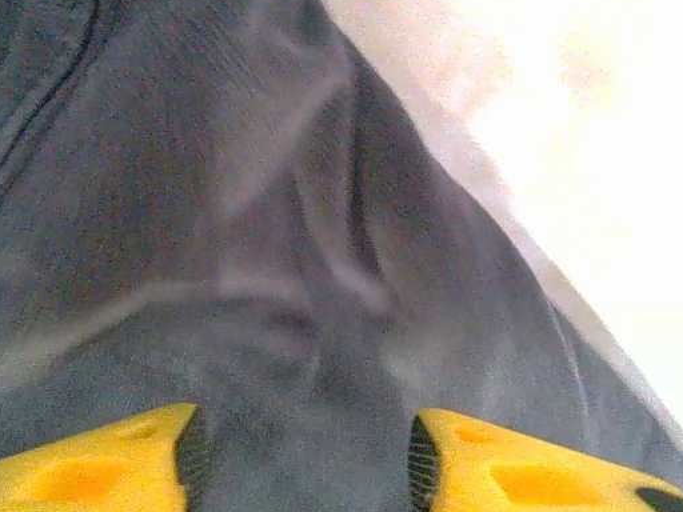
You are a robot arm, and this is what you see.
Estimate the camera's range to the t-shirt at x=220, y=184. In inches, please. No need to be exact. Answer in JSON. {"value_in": 4}
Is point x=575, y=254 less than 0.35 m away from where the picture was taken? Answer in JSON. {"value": true}
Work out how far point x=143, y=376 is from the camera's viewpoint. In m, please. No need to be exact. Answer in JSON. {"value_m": 0.11}
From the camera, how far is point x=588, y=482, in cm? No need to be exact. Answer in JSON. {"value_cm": 7}
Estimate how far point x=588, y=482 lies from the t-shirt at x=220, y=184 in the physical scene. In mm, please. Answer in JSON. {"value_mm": 83}
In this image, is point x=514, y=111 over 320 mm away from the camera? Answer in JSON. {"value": false}
